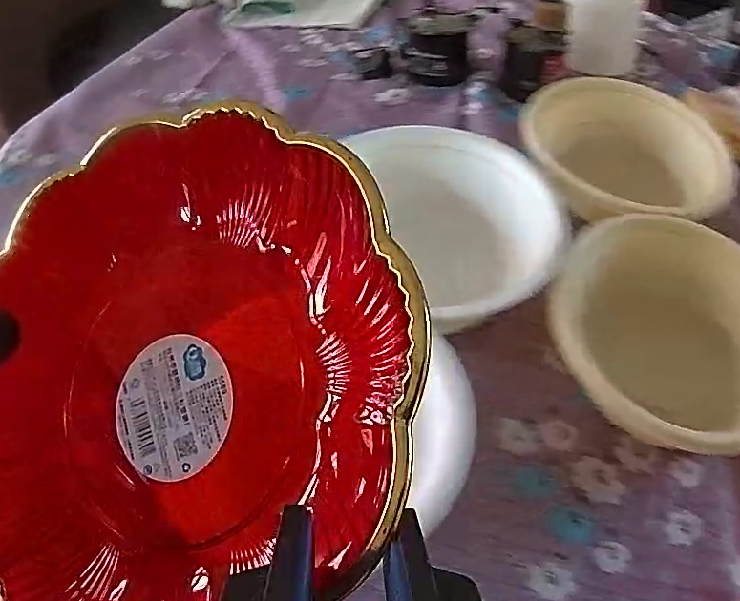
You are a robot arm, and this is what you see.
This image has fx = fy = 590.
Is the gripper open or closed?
The gripper is open, with a visible gap between its two fingers.
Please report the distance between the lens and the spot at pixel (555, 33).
447 millimetres
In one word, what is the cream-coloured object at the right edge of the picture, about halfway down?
Bowl
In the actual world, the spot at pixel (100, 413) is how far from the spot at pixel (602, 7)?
509 millimetres
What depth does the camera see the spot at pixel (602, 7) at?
453 millimetres
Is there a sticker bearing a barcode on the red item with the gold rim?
Yes, there is.
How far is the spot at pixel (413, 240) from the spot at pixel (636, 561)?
224 millimetres
